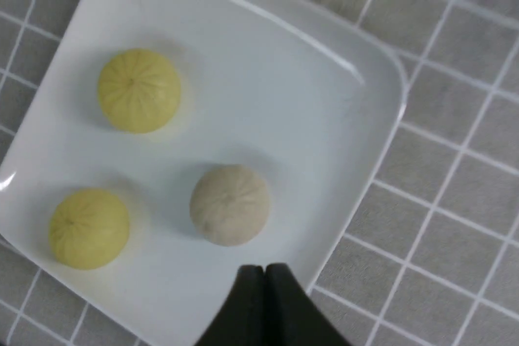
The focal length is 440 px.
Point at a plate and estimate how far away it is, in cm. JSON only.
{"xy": [292, 108], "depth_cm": 30.8}
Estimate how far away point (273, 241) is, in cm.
30.8
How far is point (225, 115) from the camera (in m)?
0.319
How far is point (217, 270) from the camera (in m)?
0.315
